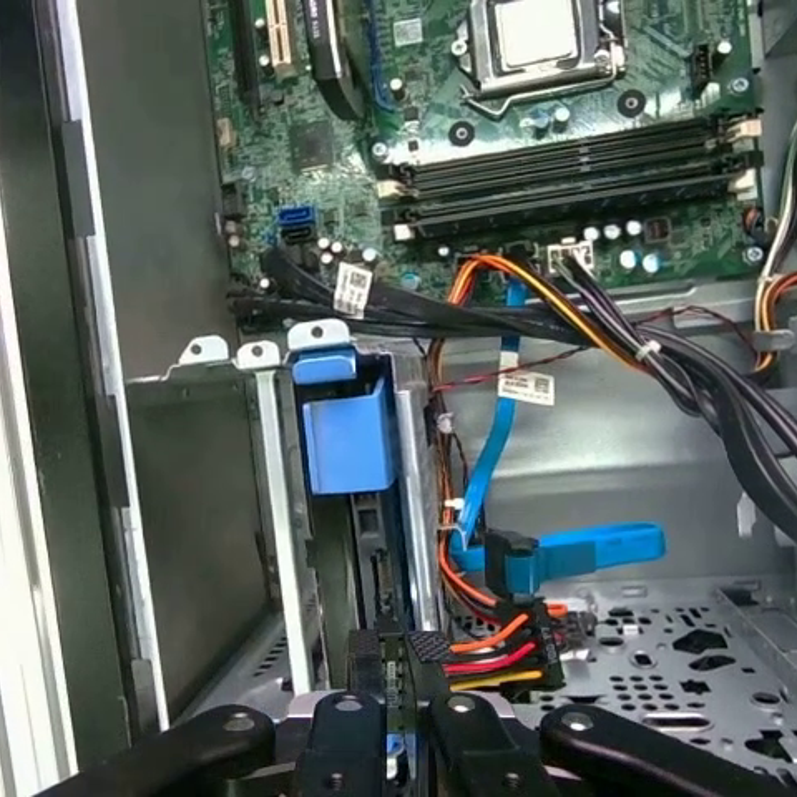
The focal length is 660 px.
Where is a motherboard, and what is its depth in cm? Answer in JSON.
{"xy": [405, 136], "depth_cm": 31.1}
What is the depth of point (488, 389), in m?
0.325
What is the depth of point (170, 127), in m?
0.260
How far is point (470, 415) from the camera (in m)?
0.332
